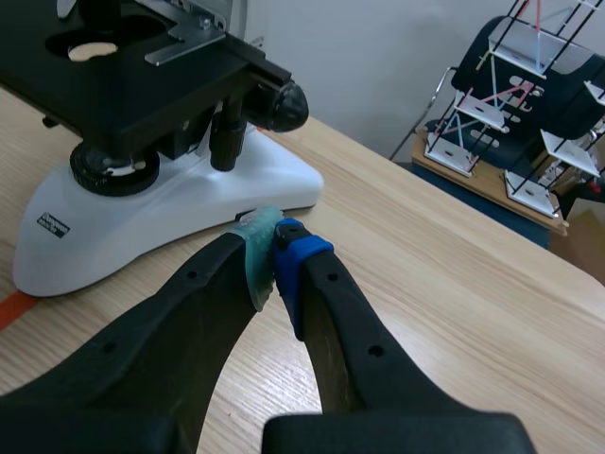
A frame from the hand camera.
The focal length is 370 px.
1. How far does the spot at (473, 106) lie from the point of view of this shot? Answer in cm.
105.0
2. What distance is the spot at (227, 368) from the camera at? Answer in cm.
30.1
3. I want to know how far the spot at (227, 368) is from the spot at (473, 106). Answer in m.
1.028
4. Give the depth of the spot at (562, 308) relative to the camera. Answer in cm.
46.1
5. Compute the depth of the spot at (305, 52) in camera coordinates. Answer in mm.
1245
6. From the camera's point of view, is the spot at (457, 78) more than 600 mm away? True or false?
True
